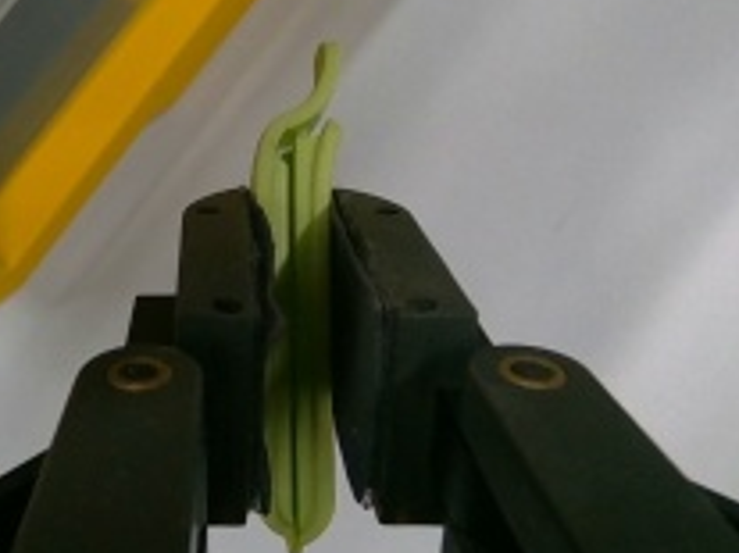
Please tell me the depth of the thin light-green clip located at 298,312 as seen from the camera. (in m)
0.105 metres
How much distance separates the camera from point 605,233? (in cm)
21.6 centimetres
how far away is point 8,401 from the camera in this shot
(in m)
0.203 metres
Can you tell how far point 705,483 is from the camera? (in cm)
21.1 centimetres
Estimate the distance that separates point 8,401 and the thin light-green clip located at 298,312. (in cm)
13.7 centimetres
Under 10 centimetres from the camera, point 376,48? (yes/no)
no
